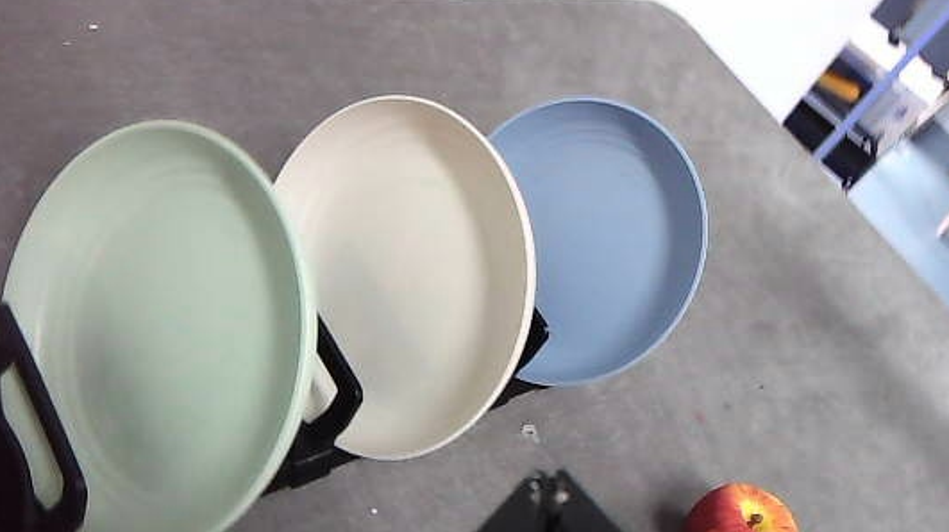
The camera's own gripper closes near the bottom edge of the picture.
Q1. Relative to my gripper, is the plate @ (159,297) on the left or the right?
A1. left

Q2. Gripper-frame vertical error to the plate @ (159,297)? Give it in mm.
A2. 52 mm down

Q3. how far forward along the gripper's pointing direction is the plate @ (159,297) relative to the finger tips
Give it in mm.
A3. around 277 mm

